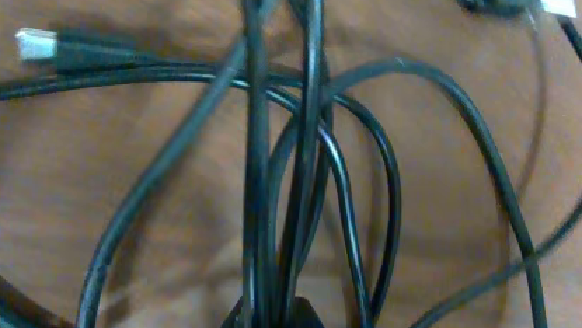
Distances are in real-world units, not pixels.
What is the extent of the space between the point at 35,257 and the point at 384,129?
102mm

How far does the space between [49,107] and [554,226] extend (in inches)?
6.92

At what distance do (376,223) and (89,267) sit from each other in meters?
0.082

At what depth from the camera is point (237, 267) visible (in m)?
0.122

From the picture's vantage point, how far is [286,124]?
0.408 ft

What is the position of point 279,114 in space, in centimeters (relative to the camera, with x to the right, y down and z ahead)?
(-0.3, -1.4, 12.6)

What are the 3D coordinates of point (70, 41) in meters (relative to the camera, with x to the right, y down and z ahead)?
(-0.051, -0.028, 0.104)

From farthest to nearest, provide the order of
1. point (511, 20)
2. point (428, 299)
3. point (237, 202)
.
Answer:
point (511, 20)
point (428, 299)
point (237, 202)

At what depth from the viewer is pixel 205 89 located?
11.9 centimetres

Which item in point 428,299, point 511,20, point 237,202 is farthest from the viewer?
point 511,20

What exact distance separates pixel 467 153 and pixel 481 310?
0.178ft

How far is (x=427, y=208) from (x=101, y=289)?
10.0 cm

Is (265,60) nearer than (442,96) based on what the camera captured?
Yes

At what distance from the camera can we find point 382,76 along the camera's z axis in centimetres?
14.3

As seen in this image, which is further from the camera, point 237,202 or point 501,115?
point 501,115

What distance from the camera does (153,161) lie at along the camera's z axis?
112 millimetres

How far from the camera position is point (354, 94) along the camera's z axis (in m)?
0.139

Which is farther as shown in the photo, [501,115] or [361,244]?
[501,115]

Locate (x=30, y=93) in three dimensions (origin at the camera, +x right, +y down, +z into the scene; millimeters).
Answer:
(-59, -16, 101)

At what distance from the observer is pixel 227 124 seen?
0.122 meters

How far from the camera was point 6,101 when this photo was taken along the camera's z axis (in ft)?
0.329

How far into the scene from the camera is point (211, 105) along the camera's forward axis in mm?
114

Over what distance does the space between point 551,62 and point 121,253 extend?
16.9 centimetres
